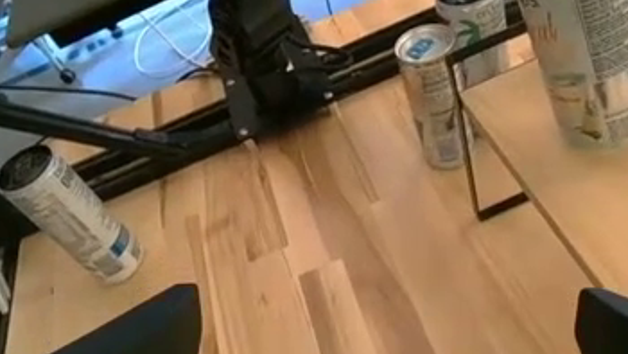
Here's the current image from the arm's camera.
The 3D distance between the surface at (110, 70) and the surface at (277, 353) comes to 252.1 cm.
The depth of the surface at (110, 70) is 276.7 cm.
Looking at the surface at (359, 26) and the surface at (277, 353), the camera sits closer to the surface at (277, 353).
